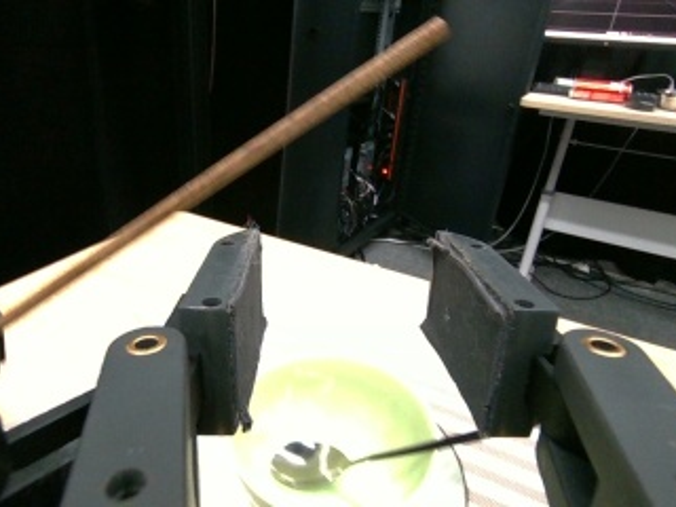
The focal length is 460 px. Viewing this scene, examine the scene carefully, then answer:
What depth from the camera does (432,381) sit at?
0.407m

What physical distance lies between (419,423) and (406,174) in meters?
1.876

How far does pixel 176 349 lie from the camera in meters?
0.066

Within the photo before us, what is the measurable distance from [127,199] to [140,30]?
1.560 ft

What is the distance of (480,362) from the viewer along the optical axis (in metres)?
0.084

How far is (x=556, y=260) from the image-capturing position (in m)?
2.078

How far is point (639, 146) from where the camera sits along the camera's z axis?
1.700 metres

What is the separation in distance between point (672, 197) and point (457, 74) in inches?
34.70

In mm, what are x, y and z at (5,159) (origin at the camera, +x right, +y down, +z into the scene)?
(-736, -208, 964)

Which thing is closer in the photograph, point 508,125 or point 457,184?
point 508,125

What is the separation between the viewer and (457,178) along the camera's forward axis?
177.8 centimetres

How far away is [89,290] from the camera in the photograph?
0.488 m

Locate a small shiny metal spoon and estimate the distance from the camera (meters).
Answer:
(313,463), 0.284 meters

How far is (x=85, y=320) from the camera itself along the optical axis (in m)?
0.443

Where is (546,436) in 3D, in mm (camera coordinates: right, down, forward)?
(32, 28, 73)

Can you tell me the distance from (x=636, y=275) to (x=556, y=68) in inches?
37.09

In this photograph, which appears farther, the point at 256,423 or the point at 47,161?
the point at 47,161

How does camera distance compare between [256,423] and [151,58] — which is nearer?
[256,423]
